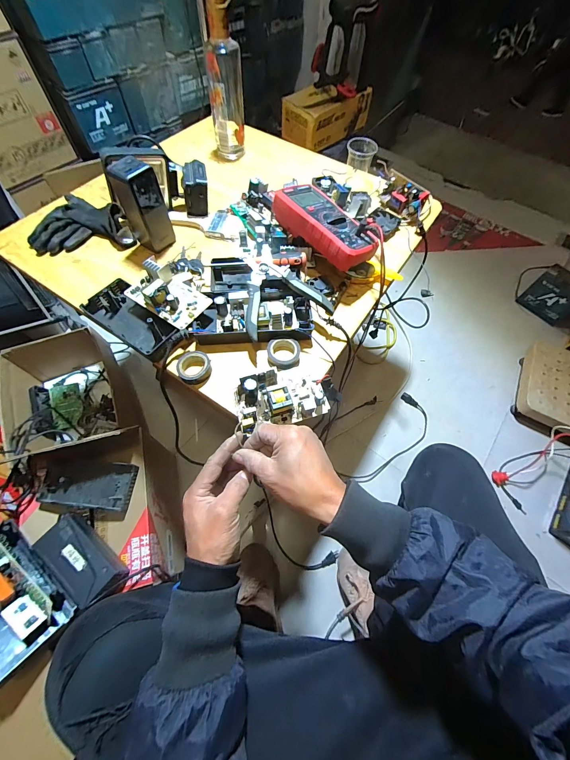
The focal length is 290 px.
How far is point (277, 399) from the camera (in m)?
0.377
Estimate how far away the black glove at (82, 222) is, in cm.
51.7
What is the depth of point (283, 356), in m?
0.424
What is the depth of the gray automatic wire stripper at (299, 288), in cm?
45.1
